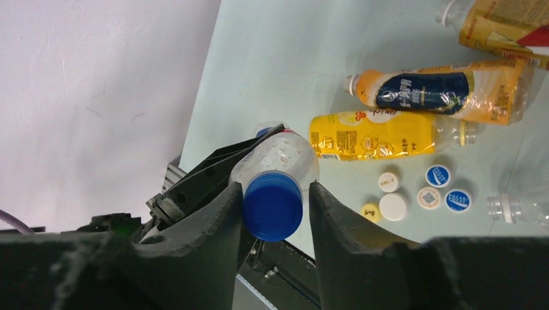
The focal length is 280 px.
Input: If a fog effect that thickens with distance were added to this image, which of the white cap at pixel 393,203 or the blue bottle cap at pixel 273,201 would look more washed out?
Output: The white cap
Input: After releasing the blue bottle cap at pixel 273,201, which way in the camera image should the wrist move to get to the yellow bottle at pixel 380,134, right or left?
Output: Right
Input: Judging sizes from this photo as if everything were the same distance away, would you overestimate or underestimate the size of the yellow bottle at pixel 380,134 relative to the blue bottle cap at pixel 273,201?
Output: Underestimate
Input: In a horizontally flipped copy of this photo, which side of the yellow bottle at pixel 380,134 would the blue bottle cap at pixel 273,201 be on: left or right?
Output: Right
